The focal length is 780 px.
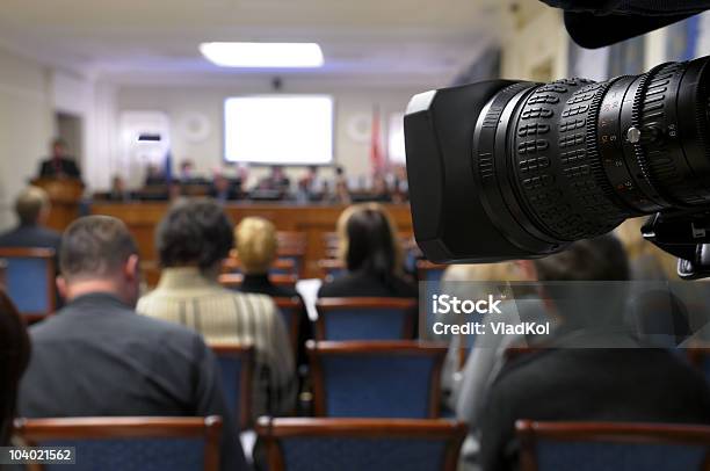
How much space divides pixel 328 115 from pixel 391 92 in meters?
2.61

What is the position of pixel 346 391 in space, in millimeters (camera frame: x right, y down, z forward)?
(-22, 386, 1943)

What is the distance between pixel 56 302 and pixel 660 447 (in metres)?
3.40

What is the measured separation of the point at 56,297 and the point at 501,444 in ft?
10.1

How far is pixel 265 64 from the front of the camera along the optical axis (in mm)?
10047

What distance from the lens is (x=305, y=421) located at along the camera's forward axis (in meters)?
1.26

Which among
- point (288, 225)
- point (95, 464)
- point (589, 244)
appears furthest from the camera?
point (288, 225)

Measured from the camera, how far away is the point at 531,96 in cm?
57

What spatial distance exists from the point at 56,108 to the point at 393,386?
1008 centimetres

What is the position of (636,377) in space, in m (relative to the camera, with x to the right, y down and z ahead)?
(0.47, 0.24, 1.31)

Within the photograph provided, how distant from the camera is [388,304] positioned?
7.44ft

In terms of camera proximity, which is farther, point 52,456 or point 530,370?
point 530,370

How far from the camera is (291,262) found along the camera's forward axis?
4.10m

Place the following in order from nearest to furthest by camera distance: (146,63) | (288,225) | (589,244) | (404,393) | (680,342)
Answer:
1. (680,342)
2. (589,244)
3. (404,393)
4. (288,225)
5. (146,63)

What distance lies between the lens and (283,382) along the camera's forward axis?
219 centimetres

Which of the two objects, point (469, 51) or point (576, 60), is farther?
point (469, 51)

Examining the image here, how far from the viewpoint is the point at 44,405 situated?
1.44 meters

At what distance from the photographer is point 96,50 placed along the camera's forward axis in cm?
945

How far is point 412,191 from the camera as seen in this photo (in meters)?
0.54

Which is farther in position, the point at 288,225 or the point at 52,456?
the point at 288,225

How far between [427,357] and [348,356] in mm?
188

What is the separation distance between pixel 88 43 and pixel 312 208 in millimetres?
3788

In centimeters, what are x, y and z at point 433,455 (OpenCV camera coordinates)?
(13, 36, 130)
